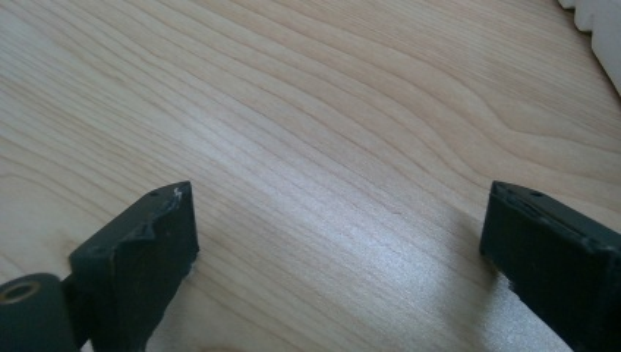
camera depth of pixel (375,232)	11 centimeters
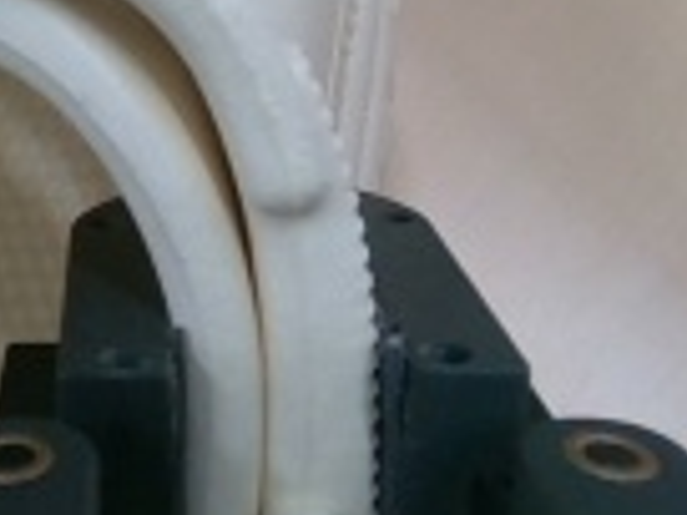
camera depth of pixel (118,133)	8 centimeters
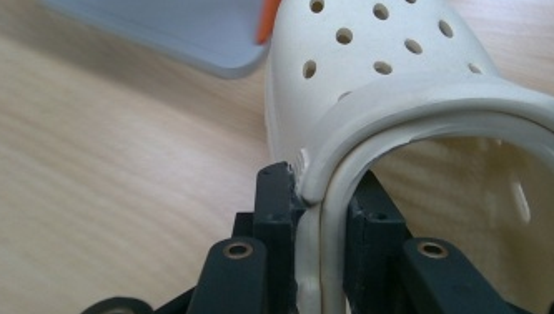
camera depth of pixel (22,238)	23 centimeters
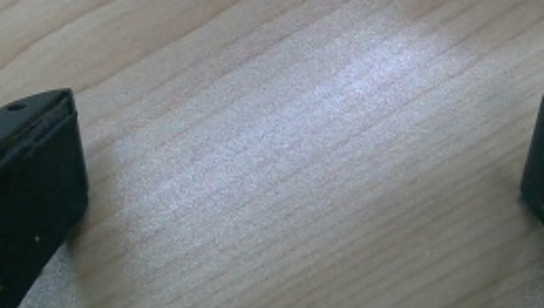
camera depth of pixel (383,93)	11 centimeters
